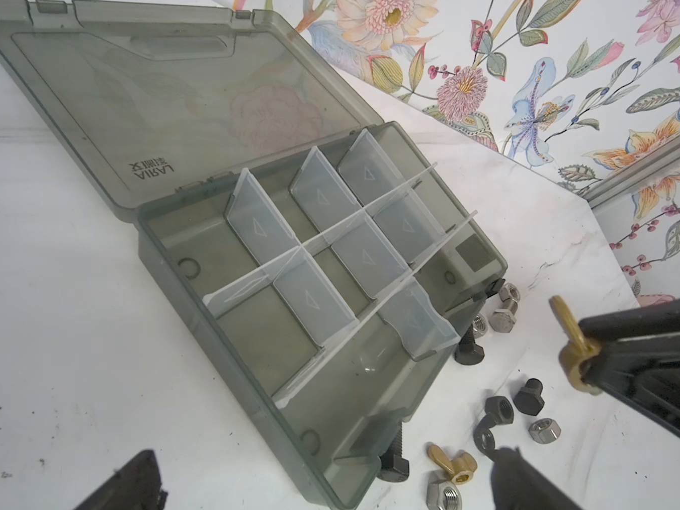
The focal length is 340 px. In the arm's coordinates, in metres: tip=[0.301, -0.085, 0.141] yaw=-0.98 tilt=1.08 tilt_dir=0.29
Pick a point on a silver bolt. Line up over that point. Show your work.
Silver bolt: pixel (502, 318)
Where the gripper would land: (214, 483)
Offset right in the picture ≈ 0.287 m
Offset up in the picture ≈ 0.148 m
Picture right, in the arm's axes = (cos(yaw), sin(yaw)) = (cos(-0.98), sin(-0.98)) = (0.557, -0.830)
Picture up, in the arm's axes = (-sin(yaw), cos(yaw)) = (0.830, 0.557)
Move = offset right × picture right + offset up × picture up = 0.287 × (0.557, -0.830) + 0.148 × (0.830, 0.557) = (0.283, -0.156) m
Goal = tip + move = (0.301, -0.085) + (0.283, -0.156) = (0.584, -0.241) m
Distance to move = √(0.283² + (-0.156)²) = 0.323 m
Lined up before moving (within 0.02 m)? 0.323 ≥ 0.02, so no
